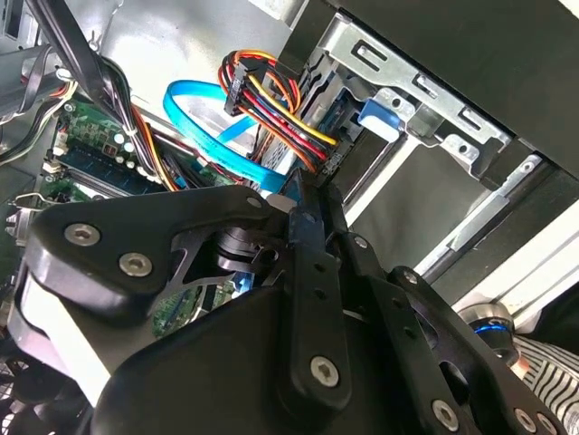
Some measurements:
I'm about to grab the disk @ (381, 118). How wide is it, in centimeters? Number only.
1.0
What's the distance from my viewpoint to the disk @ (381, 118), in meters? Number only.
0.137
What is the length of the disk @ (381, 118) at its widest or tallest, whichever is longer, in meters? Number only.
0.018
